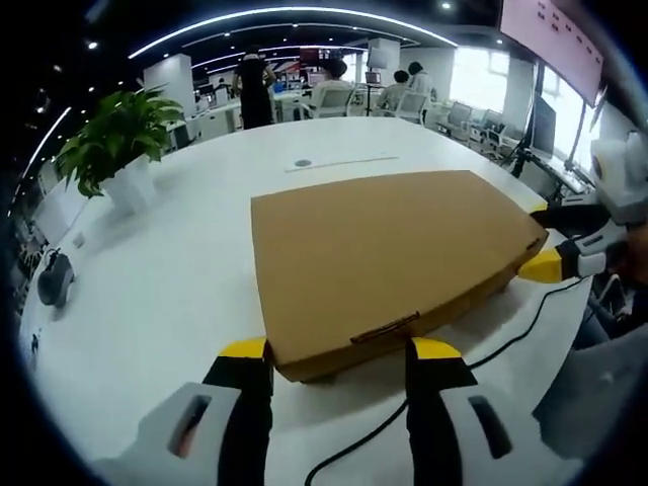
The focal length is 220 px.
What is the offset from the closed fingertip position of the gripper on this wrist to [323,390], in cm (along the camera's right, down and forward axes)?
(-0.8, 7.1, 2.7)

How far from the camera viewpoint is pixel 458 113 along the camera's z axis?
9.671 ft

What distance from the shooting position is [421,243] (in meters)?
0.143

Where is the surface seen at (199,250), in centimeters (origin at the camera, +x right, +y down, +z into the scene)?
(-20.0, 0.5, 26.8)

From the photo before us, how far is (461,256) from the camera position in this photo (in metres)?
0.133

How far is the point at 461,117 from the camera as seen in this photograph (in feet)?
9.645

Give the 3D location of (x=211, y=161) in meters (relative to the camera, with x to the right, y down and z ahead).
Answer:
(-0.385, -0.262, 0.538)

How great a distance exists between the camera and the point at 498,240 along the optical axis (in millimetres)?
146

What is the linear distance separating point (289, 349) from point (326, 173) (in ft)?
1.287

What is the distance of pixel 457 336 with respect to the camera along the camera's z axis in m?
0.181

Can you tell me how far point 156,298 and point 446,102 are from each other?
4.932 metres

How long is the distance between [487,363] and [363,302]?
6.75 inches

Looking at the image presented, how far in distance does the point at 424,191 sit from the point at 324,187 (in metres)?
0.099

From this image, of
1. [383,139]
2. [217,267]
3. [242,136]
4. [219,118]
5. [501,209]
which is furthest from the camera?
[219,118]

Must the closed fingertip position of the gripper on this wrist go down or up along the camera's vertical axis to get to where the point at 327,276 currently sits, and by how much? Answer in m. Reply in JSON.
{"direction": "up", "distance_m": 0.033}

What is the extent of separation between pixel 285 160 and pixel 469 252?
474 mm

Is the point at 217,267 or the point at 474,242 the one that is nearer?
the point at 474,242

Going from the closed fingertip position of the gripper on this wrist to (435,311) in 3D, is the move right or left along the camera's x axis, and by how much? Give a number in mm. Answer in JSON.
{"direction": "right", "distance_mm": 60}

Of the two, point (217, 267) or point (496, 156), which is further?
point (496, 156)

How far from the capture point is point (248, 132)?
2.546ft

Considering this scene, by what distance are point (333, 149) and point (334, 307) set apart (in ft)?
1.741

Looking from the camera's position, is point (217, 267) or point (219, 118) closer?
point (217, 267)

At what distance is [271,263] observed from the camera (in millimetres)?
133

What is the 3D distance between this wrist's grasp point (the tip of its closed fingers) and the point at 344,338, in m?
0.028

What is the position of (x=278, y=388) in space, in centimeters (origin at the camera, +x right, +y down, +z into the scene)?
(-4.9, 12.1, 15.0)

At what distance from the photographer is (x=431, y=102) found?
3067 millimetres

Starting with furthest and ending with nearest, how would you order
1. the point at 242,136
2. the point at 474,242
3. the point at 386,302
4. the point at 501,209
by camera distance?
the point at 242,136
the point at 501,209
the point at 474,242
the point at 386,302
